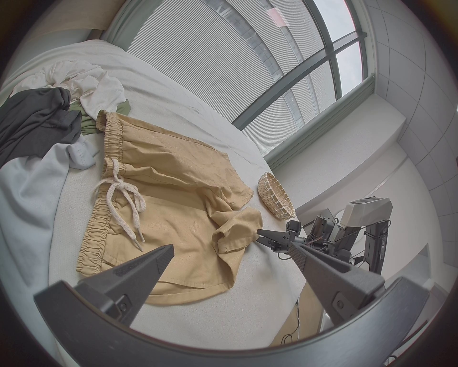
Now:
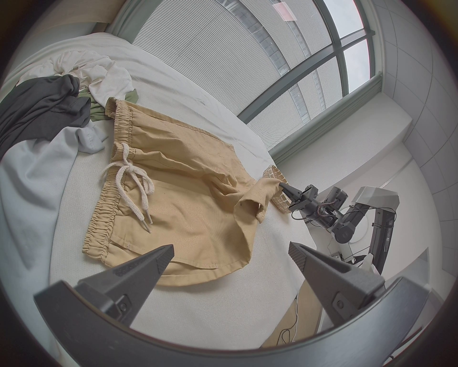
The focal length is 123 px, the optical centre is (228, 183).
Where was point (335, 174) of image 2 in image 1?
[331, 177]
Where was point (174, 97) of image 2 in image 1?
[168, 106]
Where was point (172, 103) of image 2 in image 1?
[165, 113]
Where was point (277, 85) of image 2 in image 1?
[270, 91]
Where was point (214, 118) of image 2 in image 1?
[208, 126]
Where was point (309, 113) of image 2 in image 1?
[303, 117]
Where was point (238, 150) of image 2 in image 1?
[233, 158]
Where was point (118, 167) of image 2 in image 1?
[109, 184]
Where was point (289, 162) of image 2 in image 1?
[285, 166]
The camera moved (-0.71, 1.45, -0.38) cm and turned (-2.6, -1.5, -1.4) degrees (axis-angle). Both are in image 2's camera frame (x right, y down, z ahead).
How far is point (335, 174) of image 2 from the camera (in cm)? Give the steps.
In image 1: (331, 177)
Lens distortion: too large to triangulate
Depth: about 145.8 cm
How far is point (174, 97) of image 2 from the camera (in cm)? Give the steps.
In image 1: (168, 106)
Lens distortion: too large to triangulate
Depth: about 41.4 cm
